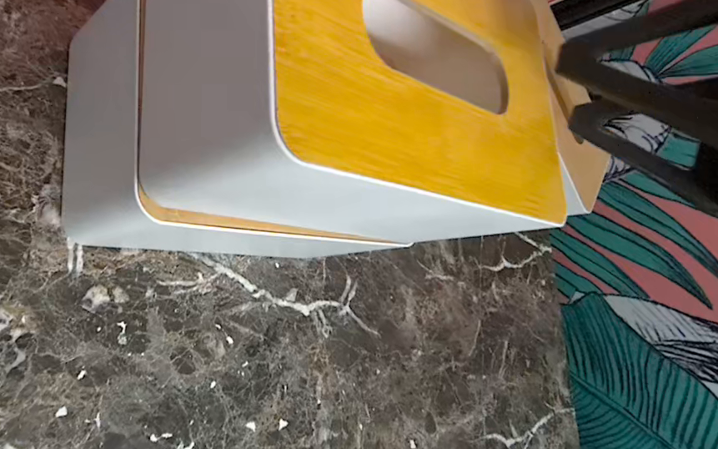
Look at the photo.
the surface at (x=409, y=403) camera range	52 cm
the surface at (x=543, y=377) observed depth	71 cm
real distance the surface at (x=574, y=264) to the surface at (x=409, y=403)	42 cm
